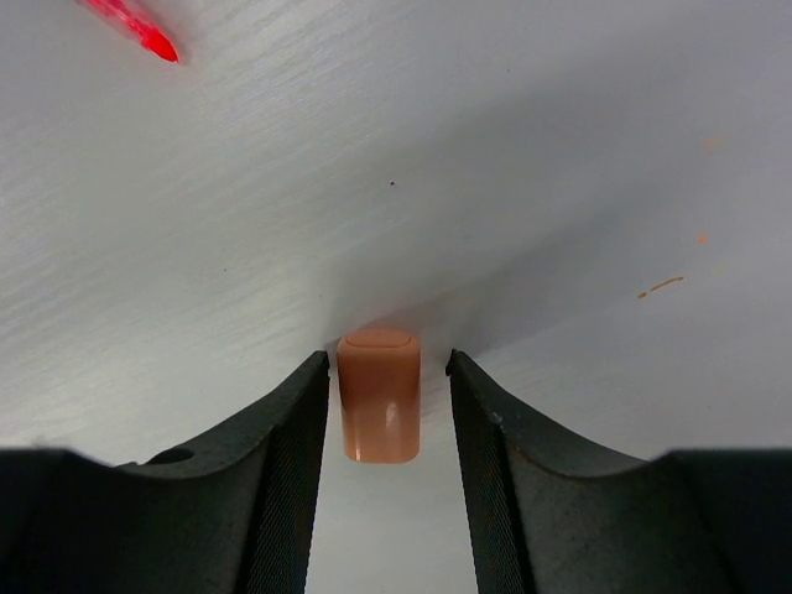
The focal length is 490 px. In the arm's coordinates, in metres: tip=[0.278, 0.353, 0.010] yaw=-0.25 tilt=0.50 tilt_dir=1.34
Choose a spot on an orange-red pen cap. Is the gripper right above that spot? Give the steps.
Orange-red pen cap: pixel (379, 396)
Where the gripper would land: (387, 365)
Error right in the image ≈ -0.002 m
Error up in the image ≈ -0.004 m
Image right, in the arm's axes = (cos(yaw), sin(yaw)) = (cos(-0.25), sin(-0.25)) = (0.969, -0.247)
Image up, in the arm's axes = (-sin(yaw), cos(yaw)) = (0.247, 0.969)
Move = error right × image right + error up × image up = -0.002 × (0.969, -0.247) + (-0.004) × (0.247, 0.969) = (-0.003, -0.003) m
Target = tip + move = (0.278, 0.353) + (-0.003, -0.003) = (0.275, 0.350) m
Length of the move = √((-0.003)² + (-0.003)²) = 0.004 m
Lined up (within 0.02 m)? 0.004 < 0.02, so yes
